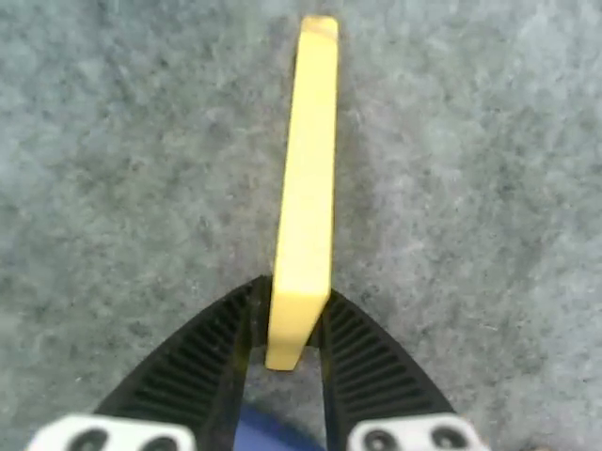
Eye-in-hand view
Find the depth of pixel x=222, y=367. (in centimeters) Just the number. Answer: 9
distance from camera to pixel x=340, y=300 (centimeters)? Just the number. Answer: 11
How far is it from pixel x=109, y=223 over to pixel x=566, y=226 (centimeters)? Just the number. Answer: 12
Tell me by how much pixel x=498, y=405 is farther from the camera than pixel x=109, y=223. (in centimeters) Just the number. Answer: 3
Please report the distance between the lens and pixel x=566, y=226. (in centimeters) Just the number. Answer: 12
please estimate depth for pixel x=435, y=147
(in centimeters) Just the number. Answer: 11
What's the distance between pixel x=340, y=300 and pixel x=479, y=255 (centimeters)? Just the number. Answer: 4
